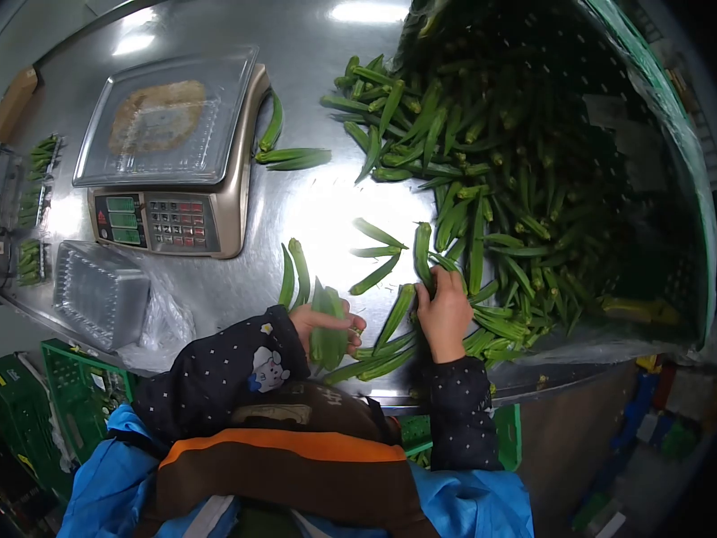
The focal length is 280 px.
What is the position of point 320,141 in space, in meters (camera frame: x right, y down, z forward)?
(-0.063, -0.223, 0.443)

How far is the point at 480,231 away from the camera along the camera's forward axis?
422 millimetres

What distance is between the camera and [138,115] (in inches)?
11.34

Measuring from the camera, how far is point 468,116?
0.370 m

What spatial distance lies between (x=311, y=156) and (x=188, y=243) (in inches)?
9.74

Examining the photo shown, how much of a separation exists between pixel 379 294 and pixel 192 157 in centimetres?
35.7

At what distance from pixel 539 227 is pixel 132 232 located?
0.683 m

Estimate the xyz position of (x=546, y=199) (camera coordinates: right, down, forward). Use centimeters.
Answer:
(30.8, -10.9, 36.0)

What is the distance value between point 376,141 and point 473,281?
11.16 inches

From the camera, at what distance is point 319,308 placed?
34.9 cm

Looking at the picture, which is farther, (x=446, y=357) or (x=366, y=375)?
(x=366, y=375)

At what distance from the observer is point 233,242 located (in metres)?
0.384

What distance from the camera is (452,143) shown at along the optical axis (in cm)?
37.3

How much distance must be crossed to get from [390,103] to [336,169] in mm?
147

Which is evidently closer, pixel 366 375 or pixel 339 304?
pixel 339 304

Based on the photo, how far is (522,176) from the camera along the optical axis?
367mm

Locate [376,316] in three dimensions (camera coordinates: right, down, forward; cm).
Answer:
(3.1, 7.7, 44.9)

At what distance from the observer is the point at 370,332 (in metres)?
0.445

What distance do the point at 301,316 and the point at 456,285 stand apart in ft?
0.751

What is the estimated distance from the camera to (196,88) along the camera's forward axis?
0.301 m
